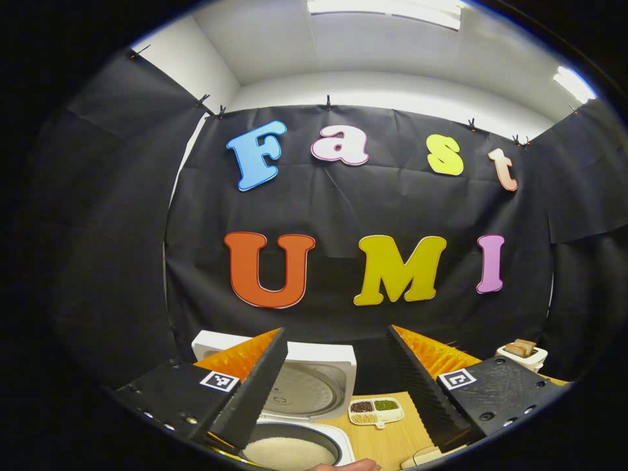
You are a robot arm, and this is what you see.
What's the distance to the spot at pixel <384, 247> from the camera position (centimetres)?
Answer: 66.4
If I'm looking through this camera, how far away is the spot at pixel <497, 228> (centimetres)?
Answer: 61.1
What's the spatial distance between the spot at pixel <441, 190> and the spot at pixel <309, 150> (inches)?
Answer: 21.0
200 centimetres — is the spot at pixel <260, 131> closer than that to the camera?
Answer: yes
